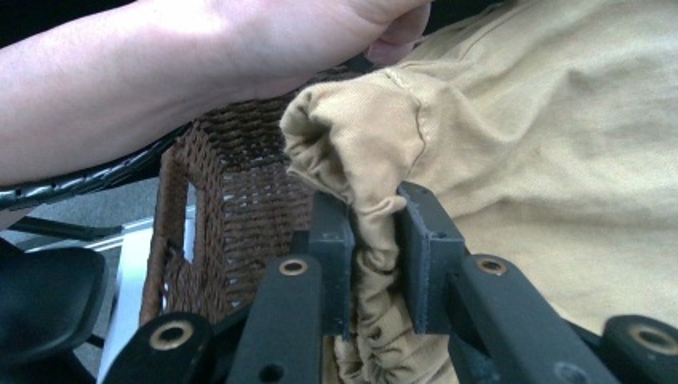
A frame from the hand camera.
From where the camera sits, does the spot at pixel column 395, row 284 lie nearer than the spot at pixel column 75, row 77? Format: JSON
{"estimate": true}
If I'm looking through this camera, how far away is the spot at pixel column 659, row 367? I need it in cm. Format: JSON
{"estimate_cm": 4.9}
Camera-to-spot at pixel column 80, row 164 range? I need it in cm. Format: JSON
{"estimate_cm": 18.5}
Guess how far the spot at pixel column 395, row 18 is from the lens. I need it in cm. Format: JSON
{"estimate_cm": 13.4}
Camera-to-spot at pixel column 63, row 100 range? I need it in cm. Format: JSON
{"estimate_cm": 15.6}
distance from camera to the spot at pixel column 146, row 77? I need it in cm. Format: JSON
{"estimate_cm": 14.9}
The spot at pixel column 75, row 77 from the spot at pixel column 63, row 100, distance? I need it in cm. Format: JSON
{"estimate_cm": 1.3}
